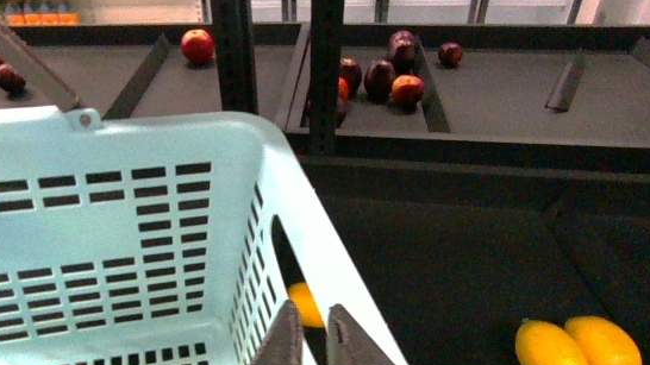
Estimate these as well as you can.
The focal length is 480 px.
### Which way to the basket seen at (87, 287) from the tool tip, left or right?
left

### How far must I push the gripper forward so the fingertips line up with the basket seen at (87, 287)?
approximately 21.1 centimeters

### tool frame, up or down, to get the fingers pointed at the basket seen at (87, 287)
down

